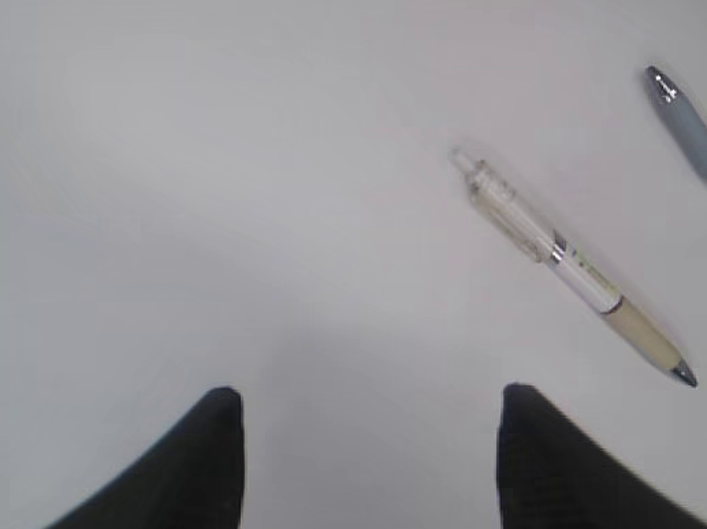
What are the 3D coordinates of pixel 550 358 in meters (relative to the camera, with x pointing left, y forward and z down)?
(-0.086, 0.296, 0.041)

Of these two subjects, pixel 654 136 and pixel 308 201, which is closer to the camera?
pixel 308 201

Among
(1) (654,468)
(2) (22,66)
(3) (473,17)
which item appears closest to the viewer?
(2) (22,66)

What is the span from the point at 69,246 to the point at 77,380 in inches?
2.05

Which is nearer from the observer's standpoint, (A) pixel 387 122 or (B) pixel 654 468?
(A) pixel 387 122

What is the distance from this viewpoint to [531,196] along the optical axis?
0.29 metres

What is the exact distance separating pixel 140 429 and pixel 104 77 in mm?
137

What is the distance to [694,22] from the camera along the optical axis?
0.965ft

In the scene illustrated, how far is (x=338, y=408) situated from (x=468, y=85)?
0.476 ft

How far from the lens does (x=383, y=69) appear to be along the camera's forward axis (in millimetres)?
273

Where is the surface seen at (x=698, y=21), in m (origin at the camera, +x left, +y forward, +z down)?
(-0.151, 0.294, -0.107)

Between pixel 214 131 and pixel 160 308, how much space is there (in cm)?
7.3

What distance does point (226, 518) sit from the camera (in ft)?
0.35

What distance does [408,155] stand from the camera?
10.95 inches

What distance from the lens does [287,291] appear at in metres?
0.27

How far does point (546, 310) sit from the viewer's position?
29.4cm

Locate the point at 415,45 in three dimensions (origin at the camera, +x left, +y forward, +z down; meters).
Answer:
(-0.025, 0.275, -0.090)

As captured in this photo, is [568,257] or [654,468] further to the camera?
[654,468]

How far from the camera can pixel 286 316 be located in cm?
27.5

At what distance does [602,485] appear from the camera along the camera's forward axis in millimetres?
84

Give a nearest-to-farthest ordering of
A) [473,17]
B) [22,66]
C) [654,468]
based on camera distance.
[22,66]
[473,17]
[654,468]

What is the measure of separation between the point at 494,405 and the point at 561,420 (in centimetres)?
19.5

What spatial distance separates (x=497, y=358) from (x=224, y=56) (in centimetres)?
16.8
